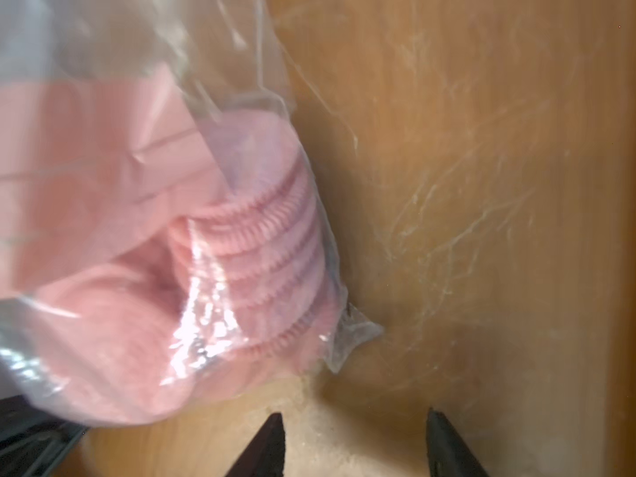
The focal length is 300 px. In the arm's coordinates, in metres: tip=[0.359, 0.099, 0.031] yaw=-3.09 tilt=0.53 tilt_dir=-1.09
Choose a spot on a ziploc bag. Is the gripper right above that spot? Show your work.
Ziploc bag: pixel (136, 311)
Where the gripper would land: (365, 413)
Offset right in the image: about -0.052 m
Offset up in the image: about 0.037 m
Image right, in the arm's axes = (cos(yaw), sin(yaw)) = (cos(-3.09), sin(-3.09)) = (-0.999, -0.052)
Image up, in the arm's axes = (-sin(yaw), cos(yaw)) = (0.052, -0.999)
Move = offset right * image right + offset up * image up = -0.052 * (-0.999, -0.052) + 0.037 * (0.052, -0.999) = (0.054, -0.034) m
New position = tip + move = (0.359, 0.099) + (0.054, -0.034) = (0.413, 0.065) m
Distance to move = sqrt(0.054^2 + (-0.034)^2) = 0.064 m
Lined up (within 0.02 m)? 0.064 >= 0.02, so no
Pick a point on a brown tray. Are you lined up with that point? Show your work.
Brown tray: pixel (491, 123)
Where the gripper would land: (365, 413)
Offset right in the image: about 0.041 m
Offset up in the image: about 0.092 m
Image right, in the arm's axes = (cos(yaw), sin(yaw)) = (cos(-3.09), sin(-3.09)) = (-0.999, -0.052)
Image up, in the arm's axes = (-sin(yaw), cos(yaw)) = (0.052, -0.999)
Move = offset right * image right + offset up * image up = 0.041 * (-0.999, -0.052) + 0.092 * (0.052, -0.999) = (-0.036, -0.094) m
New position = tip + move = (0.359, 0.099) + (-0.036, -0.094) = (0.323, 0.005) m
Distance to move = sqrt((-0.036)^2 + (-0.094)^2) = 0.101 m
Lined up (within 0.02 m)? 0.101 >= 0.02, so no
